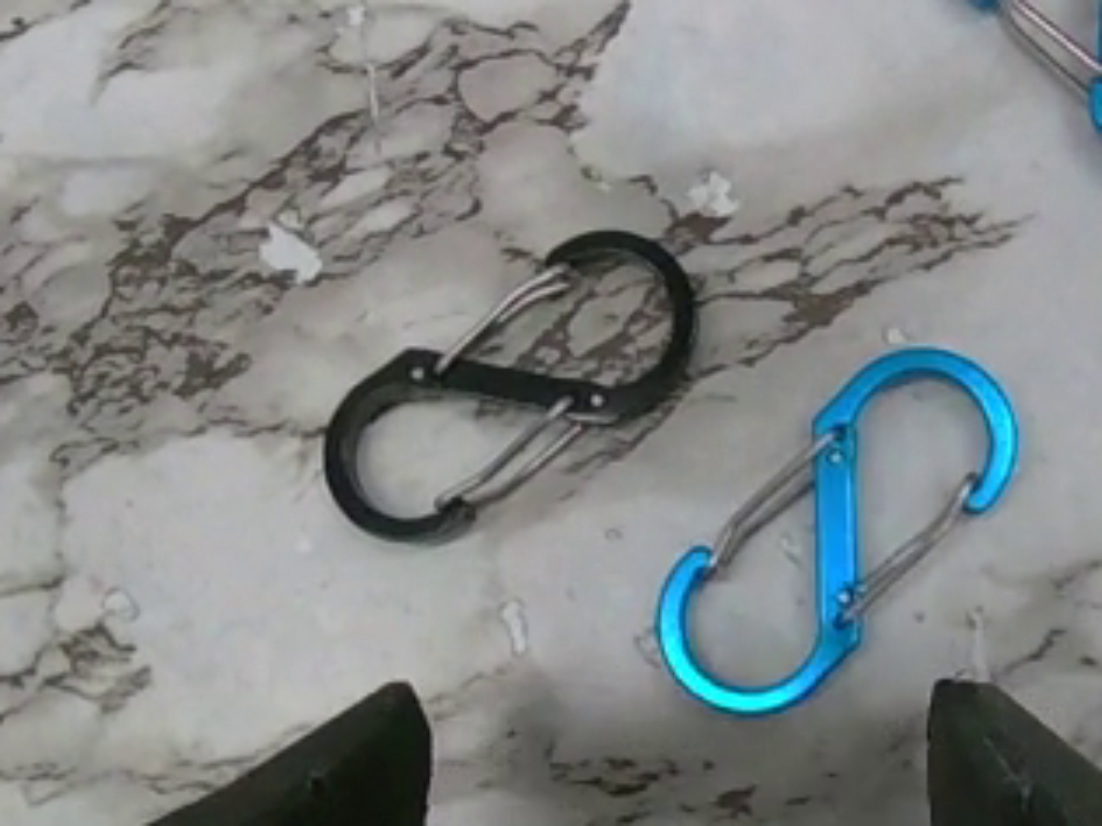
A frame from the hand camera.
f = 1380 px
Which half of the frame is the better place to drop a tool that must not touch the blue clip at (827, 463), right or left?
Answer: Left
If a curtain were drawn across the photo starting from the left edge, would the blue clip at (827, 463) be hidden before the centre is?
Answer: No
